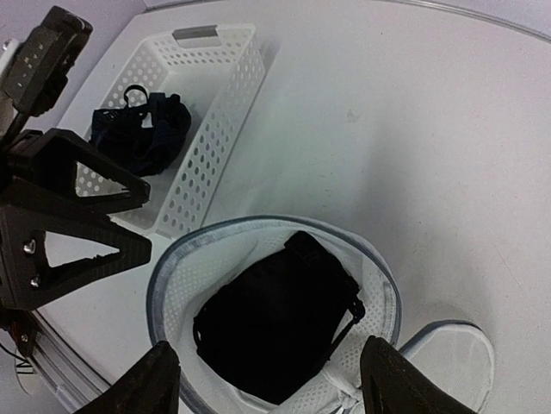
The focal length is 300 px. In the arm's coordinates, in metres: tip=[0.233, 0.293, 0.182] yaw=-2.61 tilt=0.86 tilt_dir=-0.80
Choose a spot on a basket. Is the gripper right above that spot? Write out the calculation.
Basket: pixel (211, 65)
Going straight down, the gripper lands at: (318, 334)
Offset right in the picture ≈ -0.140 m
Offset up in the picture ≈ 0.376 m
Picture right, in the arm's axes = (cos(yaw), sin(yaw)) = (cos(-2.61), sin(-2.61)) = (-0.862, -0.507)
Picture up, in the arm's axes = (-sin(yaw), cos(yaw)) = (0.507, -0.862)
Move = offset right * picture right + offset up * picture up = -0.140 * (-0.862, -0.507) + 0.376 * (0.507, -0.862) = (0.311, -0.253) m
New position = tip + move = (0.233, 0.293) + (0.311, -0.253) = (0.544, 0.040) m
Length of the move = sqrt(0.311^2 + (-0.253)^2) = 0.401 m
Lined up (within 0.02 m)? 0.401 >= 0.02, so no
